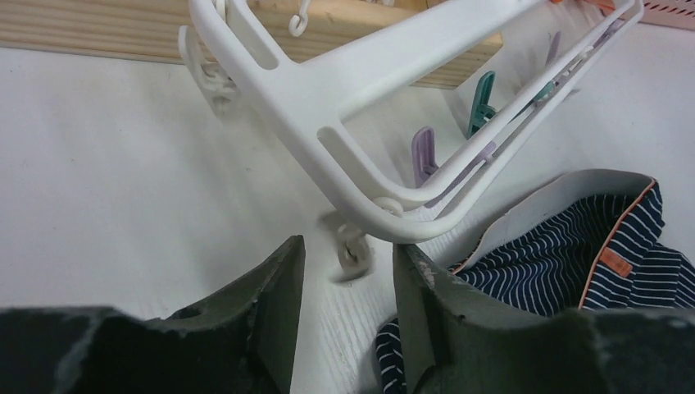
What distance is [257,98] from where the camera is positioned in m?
0.11

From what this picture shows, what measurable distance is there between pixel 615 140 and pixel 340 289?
29.0 cm

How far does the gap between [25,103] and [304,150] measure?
16.7 centimetres

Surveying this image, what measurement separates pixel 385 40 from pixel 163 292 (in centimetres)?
15.6

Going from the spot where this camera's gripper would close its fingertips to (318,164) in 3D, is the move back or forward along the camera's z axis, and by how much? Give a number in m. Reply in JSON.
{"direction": "back", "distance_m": 0.042}

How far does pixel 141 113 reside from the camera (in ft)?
0.63

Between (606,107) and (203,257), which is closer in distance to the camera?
(203,257)

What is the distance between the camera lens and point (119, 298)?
166 mm

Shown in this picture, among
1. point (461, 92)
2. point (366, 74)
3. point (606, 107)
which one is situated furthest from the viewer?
point (606, 107)

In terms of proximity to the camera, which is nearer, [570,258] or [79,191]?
[79,191]

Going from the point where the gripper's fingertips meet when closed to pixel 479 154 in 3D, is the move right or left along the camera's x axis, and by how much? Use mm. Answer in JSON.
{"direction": "right", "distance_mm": 52}

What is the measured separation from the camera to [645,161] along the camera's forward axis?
1.064 ft

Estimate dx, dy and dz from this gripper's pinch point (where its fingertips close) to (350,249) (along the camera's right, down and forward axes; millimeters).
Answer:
(0, 11, 57)

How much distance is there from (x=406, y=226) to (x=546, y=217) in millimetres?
196

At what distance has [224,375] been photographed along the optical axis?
0.197ft

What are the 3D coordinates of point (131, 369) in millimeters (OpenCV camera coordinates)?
(-26, 20, 41)

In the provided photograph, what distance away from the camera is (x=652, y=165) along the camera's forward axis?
326 millimetres

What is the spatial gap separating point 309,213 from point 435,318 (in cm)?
13.7

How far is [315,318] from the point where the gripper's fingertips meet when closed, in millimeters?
66

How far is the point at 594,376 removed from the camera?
33 mm

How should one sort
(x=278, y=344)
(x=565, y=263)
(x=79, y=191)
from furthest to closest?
1. (x=565, y=263)
2. (x=79, y=191)
3. (x=278, y=344)

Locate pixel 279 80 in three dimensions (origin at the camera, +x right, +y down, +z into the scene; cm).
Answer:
(-2.3, -3.7, 11.2)

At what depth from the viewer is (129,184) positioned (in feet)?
0.59

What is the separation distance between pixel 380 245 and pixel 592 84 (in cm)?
27.3

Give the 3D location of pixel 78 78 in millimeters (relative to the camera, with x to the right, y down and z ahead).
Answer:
(-146, -64, 186)

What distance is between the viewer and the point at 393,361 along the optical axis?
18.9 centimetres

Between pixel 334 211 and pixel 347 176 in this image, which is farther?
pixel 334 211
